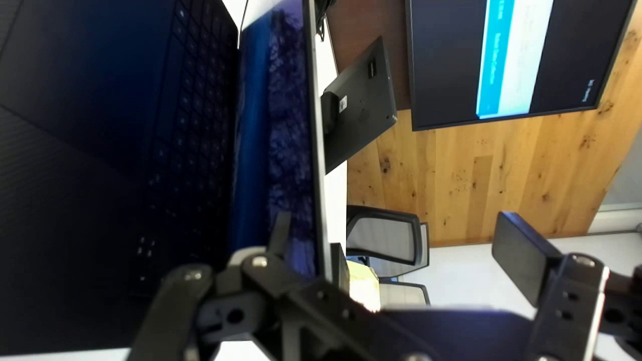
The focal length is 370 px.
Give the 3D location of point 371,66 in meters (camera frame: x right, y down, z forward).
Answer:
(0.090, -0.214, 0.680)

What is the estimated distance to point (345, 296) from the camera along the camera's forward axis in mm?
91

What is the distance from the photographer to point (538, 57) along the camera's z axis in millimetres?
1244

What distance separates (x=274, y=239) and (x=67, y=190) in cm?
9.4

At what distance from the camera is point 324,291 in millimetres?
93

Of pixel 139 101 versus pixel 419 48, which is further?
pixel 419 48

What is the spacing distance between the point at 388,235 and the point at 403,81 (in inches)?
23.59

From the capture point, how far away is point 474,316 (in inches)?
3.65

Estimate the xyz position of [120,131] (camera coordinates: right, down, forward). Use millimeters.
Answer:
(-103, -26, 187)

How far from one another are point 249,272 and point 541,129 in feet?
5.94

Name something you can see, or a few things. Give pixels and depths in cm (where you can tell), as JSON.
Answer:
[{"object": "dark screen", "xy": [288, 126]}, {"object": "black tablet stand", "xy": [363, 100], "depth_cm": 66.1}]

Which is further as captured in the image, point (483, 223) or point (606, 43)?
point (483, 223)

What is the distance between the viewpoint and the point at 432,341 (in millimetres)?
83

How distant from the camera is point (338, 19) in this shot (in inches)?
52.39

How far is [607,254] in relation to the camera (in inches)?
79.80

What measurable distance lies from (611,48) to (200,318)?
5.106 ft

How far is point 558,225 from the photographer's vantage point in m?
1.96

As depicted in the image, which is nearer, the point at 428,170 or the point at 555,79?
the point at 555,79
